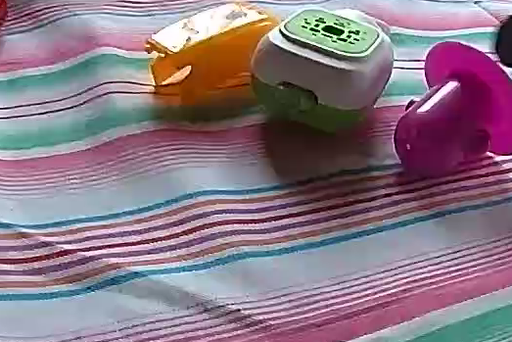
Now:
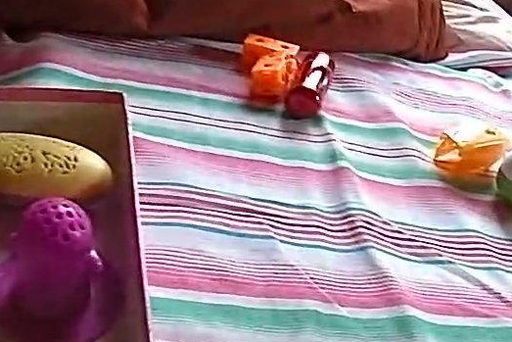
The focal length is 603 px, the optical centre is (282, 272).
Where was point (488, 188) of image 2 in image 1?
[249, 104]
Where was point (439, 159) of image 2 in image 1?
[163, 83]
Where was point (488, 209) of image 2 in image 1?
[248, 140]
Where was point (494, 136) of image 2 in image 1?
[244, 20]
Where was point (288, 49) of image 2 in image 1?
out of view
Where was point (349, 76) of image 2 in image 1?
[48, 6]
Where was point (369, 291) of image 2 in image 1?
out of view
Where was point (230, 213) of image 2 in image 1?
out of view
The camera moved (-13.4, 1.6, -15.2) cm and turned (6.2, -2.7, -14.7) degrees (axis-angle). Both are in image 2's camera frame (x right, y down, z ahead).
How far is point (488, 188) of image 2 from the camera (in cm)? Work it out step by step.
Same point in image 1: (249, 104)
Lens distortion: too large to triangulate
Depth ≈ 41.5 cm
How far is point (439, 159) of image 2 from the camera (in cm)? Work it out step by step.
Same point in image 1: (163, 83)
Lens distortion: too large to triangulate
Depth ≈ 41.2 cm
